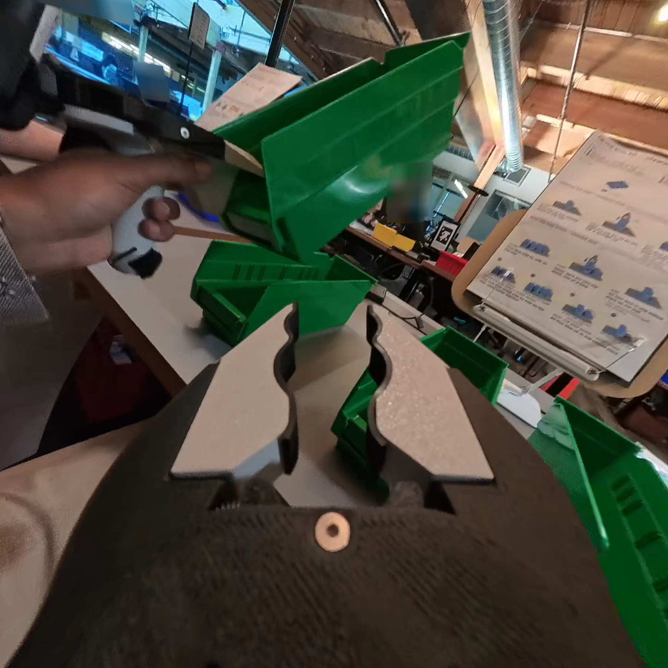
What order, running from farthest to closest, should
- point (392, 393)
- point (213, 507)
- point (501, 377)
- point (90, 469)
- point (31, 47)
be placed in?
1. point (501, 377)
2. point (90, 469)
3. point (31, 47)
4. point (392, 393)
5. point (213, 507)

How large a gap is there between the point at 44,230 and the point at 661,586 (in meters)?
0.530

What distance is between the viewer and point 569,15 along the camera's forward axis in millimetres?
3106

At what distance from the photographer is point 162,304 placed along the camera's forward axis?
1.212 ft

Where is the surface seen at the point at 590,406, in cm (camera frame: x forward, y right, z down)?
(353.7, 311.6, 88.4)

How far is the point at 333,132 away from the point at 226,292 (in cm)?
24.5

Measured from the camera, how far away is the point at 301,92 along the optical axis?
0.945 ft

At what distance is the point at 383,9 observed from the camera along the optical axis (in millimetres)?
3700

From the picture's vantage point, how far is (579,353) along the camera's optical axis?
0.479m

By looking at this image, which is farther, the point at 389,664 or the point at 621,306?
the point at 621,306

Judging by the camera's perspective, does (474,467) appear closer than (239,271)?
Yes

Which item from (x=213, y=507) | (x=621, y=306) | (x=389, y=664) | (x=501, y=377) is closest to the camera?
(x=389, y=664)

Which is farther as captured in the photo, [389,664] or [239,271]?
[239,271]

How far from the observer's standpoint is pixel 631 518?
0.308m

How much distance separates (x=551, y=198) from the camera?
0.557 meters

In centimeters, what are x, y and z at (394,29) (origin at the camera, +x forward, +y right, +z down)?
(402.2, 84.9, -426.6)

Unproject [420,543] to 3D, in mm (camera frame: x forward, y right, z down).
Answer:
(49, 14, 35)

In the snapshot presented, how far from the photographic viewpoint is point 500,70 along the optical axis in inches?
122.49

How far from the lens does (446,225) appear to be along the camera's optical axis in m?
2.796

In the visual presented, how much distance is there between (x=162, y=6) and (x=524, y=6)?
16.467ft

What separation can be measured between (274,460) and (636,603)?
37.4 centimetres

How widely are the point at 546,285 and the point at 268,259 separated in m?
0.485

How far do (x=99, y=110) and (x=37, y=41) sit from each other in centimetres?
3.7
